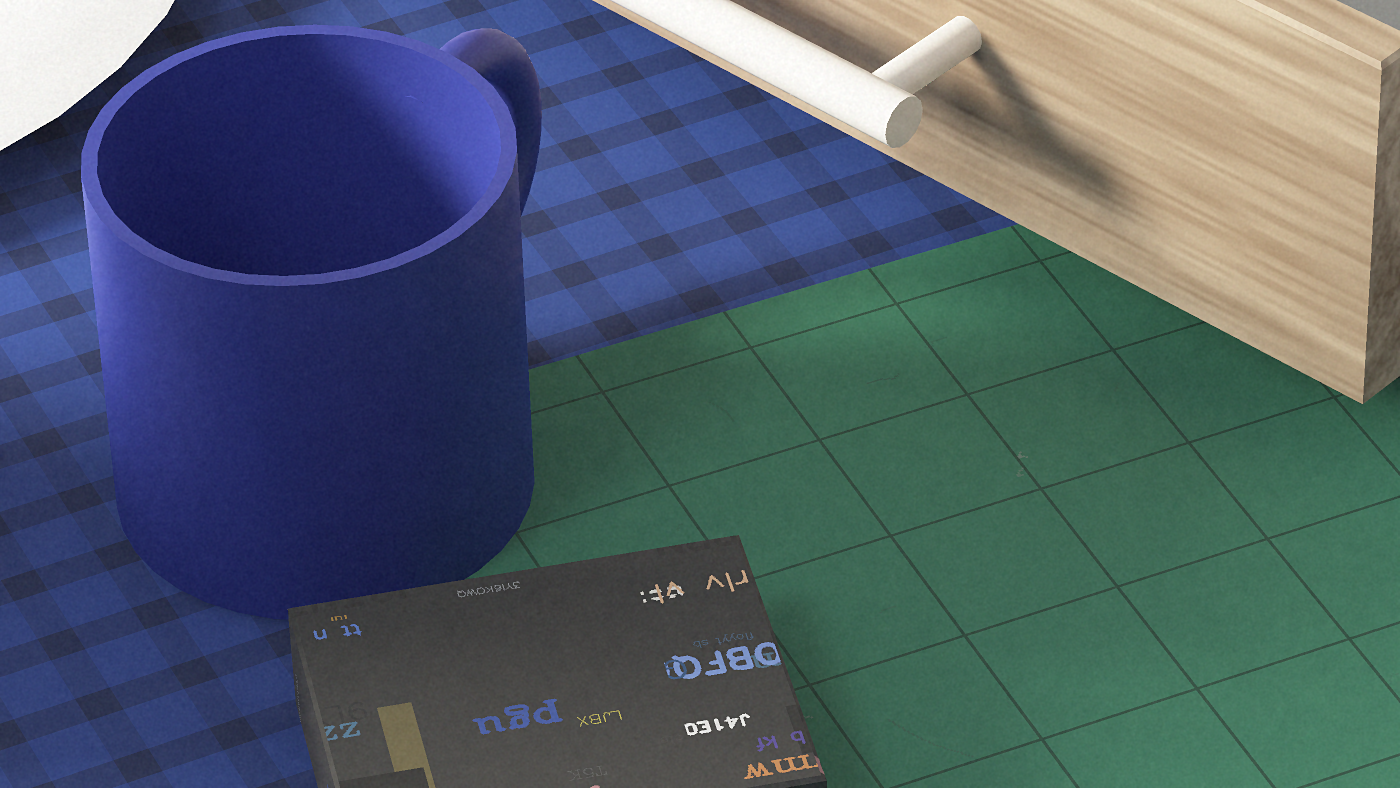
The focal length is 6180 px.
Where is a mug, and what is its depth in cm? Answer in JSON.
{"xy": [326, 374], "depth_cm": 113.8}
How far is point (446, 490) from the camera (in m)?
1.167
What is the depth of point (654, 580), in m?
1.143
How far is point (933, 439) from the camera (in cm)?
121.3
